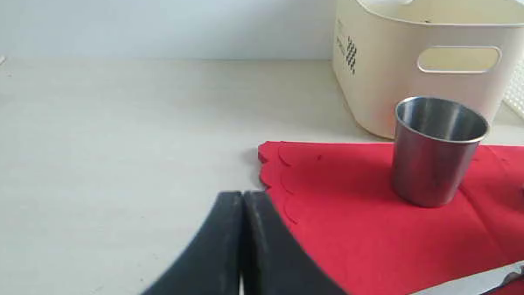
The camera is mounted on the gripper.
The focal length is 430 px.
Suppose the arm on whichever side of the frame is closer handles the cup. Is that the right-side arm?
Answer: Yes
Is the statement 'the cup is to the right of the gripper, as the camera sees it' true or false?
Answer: True
